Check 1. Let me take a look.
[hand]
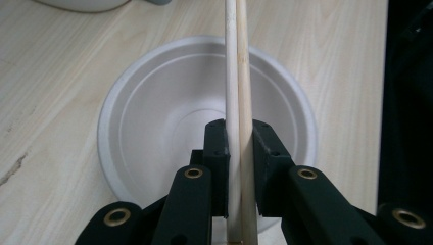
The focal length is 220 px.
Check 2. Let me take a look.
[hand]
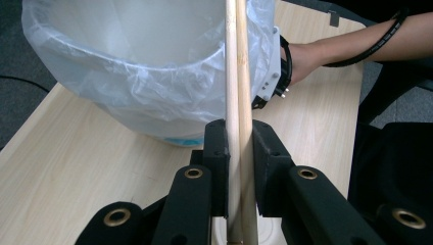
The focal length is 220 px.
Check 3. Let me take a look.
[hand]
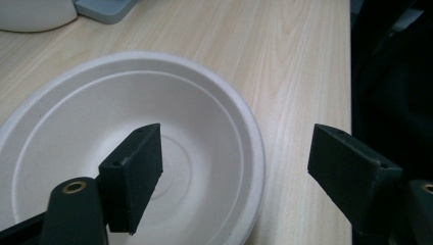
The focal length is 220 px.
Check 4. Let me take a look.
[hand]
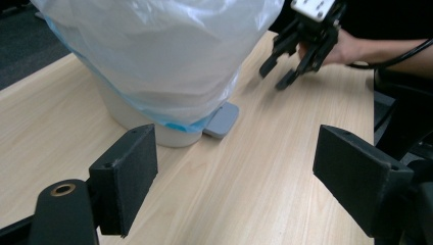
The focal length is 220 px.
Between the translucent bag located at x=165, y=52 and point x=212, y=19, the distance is 4.7 cm.
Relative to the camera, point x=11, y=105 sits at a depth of 35.4 cm.
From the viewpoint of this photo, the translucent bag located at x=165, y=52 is 17.0 cm away.
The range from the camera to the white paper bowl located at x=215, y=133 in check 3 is 14.4 cm.
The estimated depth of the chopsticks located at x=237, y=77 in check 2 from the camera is 11.6 cm.
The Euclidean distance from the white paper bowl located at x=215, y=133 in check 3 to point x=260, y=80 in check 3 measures 8.1 cm.
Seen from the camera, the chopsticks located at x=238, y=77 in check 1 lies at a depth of 11.2 cm.
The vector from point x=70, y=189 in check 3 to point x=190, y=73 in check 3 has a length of 9.5 cm.
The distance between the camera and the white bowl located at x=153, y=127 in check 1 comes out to 16.5 cm.
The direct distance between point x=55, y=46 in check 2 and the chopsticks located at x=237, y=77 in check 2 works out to 17.8 cm.
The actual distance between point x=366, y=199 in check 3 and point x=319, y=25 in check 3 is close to 23.1 cm.
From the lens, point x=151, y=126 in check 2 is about 23.8 cm away.
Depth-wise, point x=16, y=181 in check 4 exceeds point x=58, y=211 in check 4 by 22.3 cm.
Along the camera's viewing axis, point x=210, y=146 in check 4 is 34.4 cm out.
